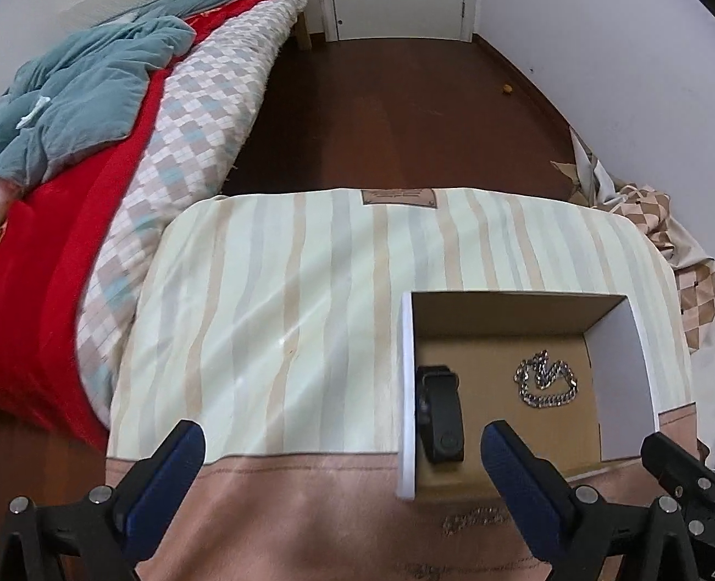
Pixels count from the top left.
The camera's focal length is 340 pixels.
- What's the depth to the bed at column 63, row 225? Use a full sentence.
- The estimated depth of the bed at column 63, row 225 from the camera is 286 mm.
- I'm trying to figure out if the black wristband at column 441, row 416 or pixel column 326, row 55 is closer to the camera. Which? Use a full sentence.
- Measured from the camera, the closer of the black wristband at column 441, row 416 and pixel column 326, row 55 is the black wristband at column 441, row 416.
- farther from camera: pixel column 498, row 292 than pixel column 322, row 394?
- No.
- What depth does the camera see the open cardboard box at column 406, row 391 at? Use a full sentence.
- The distance between the lens and the open cardboard box at column 406, row 391 is 173 mm.
